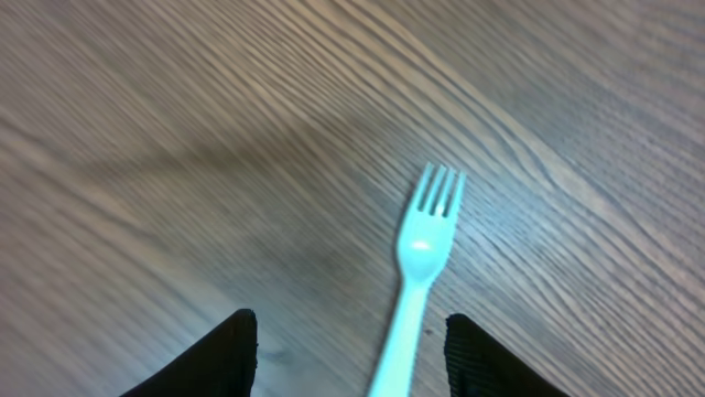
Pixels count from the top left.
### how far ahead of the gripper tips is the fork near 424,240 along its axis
about 76 mm

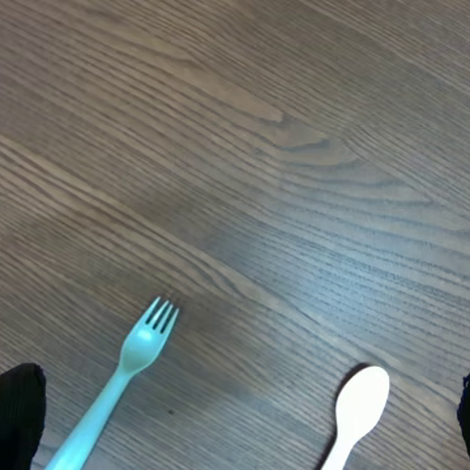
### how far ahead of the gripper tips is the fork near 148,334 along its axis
about 166 mm

